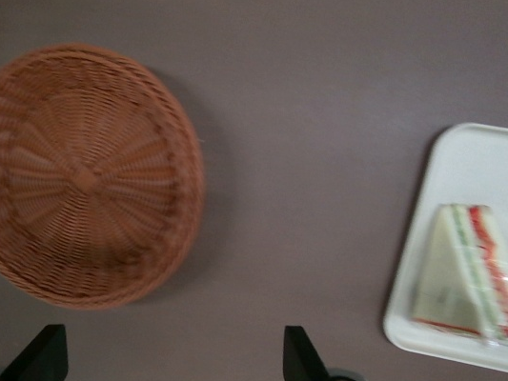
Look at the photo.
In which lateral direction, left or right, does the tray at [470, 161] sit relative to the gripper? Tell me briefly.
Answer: My answer: right.
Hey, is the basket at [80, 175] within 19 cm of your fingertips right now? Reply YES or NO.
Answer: NO
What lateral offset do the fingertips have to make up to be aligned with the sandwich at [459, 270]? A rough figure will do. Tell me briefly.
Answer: Around 27 cm to the right.
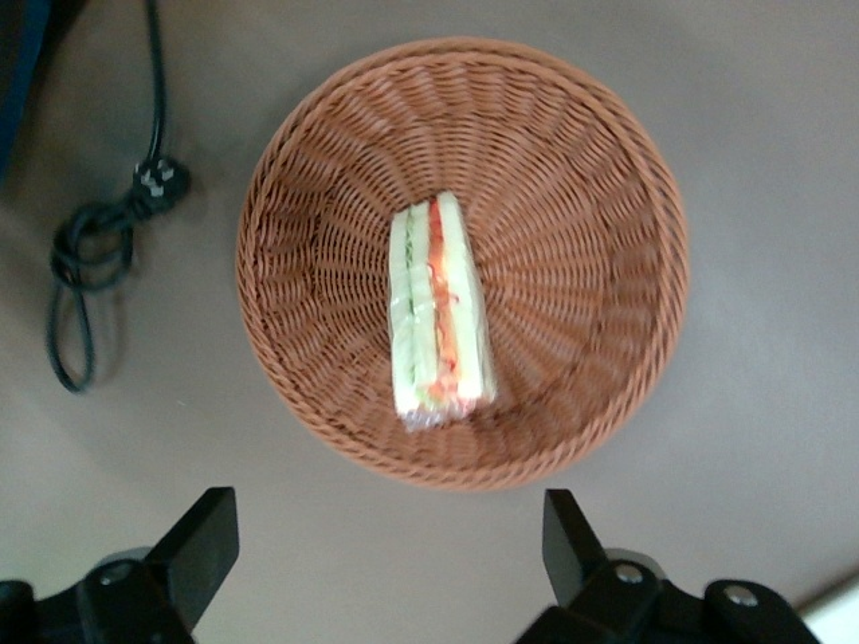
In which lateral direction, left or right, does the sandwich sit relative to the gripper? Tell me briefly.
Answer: My answer: right.
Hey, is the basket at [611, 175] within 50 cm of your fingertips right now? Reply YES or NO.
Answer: YES
